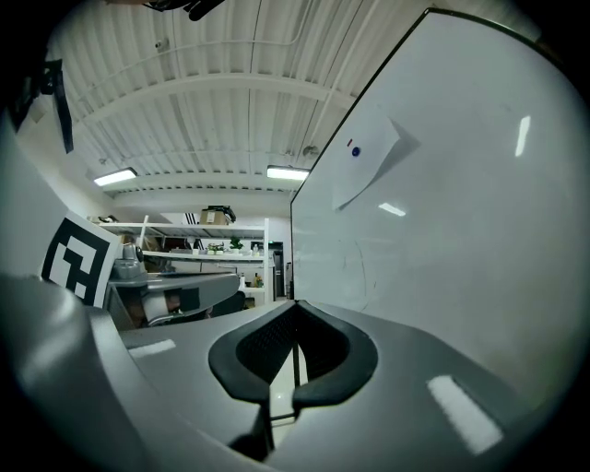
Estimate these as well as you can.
quick check: the spot at <334, 123> or the spot at <345, 122> closer to cam? -> The spot at <345, 122>
Estimate the camera's range to the spot at <359, 109>. Roughly is fine. -> 1 foot
what is distance of the spot at <274, 208> to the camera
Roughly is fine. -> 9 feet
